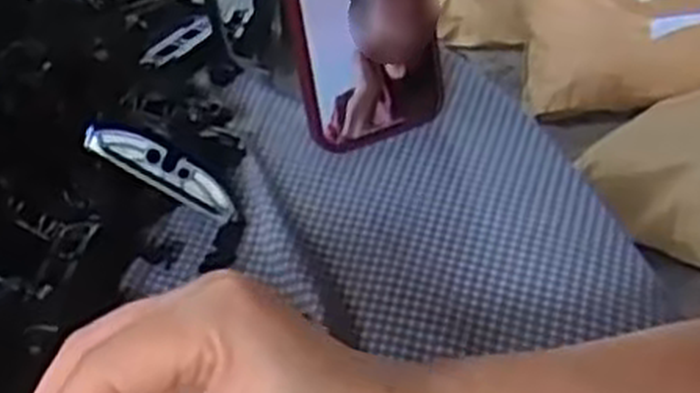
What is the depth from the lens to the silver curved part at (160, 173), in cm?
47.7
